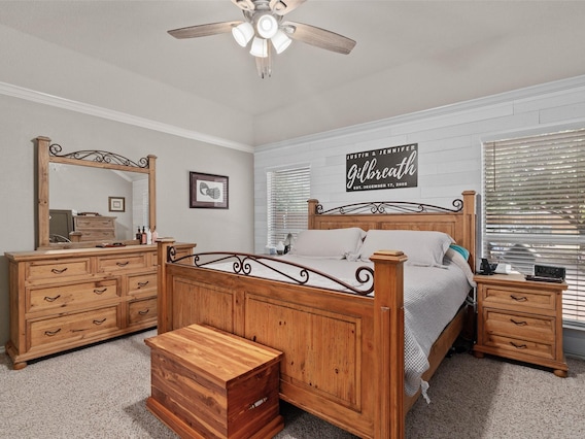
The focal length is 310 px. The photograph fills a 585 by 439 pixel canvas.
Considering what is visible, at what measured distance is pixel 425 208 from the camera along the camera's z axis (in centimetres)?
348

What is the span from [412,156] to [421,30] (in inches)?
53.8

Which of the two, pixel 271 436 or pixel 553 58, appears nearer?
pixel 271 436

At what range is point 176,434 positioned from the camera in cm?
177

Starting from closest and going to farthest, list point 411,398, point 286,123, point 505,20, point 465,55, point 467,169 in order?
1. point 411,398
2. point 505,20
3. point 465,55
4. point 467,169
5. point 286,123

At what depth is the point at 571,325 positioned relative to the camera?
107 inches

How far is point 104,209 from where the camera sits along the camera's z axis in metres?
3.41

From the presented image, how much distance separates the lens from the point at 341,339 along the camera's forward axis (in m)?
1.56

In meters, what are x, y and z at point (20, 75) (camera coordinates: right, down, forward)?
(-2.41, -1.27, 2.81)

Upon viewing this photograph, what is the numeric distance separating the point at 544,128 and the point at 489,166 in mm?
519

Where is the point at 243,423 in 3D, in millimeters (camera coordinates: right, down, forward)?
(-248, 1033, 1603)

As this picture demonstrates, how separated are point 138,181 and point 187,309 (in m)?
1.94

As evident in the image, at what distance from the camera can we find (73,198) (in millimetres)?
3186

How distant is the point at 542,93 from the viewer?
2.80m

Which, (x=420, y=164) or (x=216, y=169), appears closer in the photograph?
(x=420, y=164)

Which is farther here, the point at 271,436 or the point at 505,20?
the point at 505,20

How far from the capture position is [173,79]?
3.54 m

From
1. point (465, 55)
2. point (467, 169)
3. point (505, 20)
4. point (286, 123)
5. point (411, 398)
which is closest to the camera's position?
point (411, 398)

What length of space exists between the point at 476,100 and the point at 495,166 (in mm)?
687

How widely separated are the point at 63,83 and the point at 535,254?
473 centimetres

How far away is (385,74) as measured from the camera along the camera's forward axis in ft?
10.5

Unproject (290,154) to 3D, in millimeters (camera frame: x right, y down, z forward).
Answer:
(-21, -975, 4692)

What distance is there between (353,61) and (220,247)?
3.00 meters
